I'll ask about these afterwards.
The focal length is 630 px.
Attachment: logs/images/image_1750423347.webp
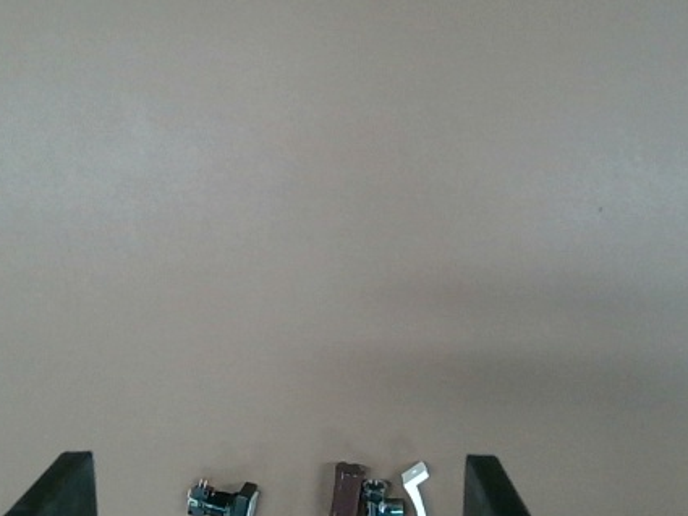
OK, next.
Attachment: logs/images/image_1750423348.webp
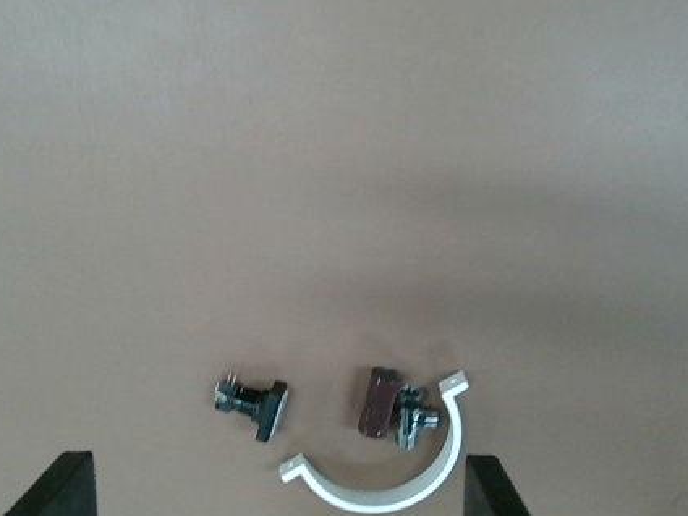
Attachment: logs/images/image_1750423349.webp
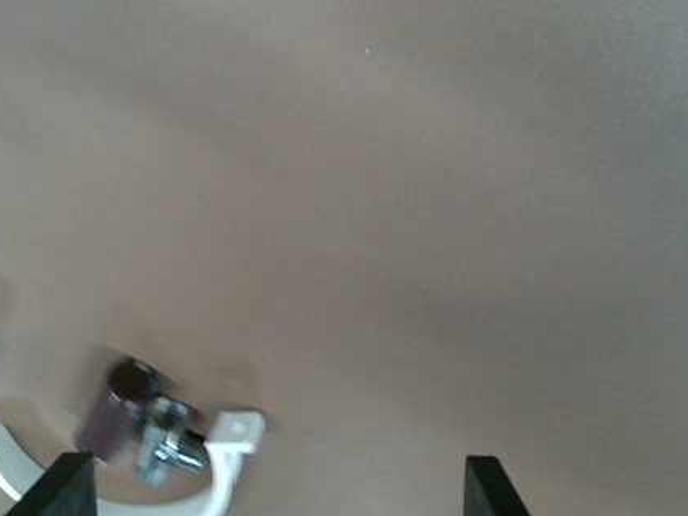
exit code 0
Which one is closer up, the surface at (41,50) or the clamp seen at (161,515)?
the surface at (41,50)
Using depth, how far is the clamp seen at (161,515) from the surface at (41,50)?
29.3 cm
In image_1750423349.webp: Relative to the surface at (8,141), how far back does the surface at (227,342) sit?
4.8 cm
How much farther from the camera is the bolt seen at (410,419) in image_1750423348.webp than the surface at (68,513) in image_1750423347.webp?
45.9 cm
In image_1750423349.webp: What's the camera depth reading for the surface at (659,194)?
26.8 cm
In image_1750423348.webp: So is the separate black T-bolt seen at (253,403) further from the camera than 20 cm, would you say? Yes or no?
yes
